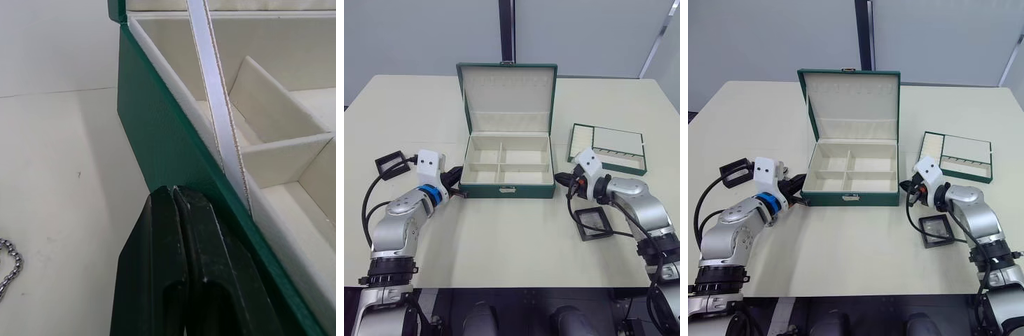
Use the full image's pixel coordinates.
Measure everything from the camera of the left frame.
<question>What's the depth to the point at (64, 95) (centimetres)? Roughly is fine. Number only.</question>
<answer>19</answer>
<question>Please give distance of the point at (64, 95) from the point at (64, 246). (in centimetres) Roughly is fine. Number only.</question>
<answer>12</answer>
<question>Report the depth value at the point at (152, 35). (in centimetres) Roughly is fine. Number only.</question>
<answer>14</answer>
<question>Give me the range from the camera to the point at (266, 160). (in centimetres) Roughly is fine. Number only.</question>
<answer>14</answer>
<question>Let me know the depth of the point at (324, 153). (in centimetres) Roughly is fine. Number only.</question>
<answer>15</answer>
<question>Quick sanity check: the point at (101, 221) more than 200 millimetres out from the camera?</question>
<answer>No</answer>
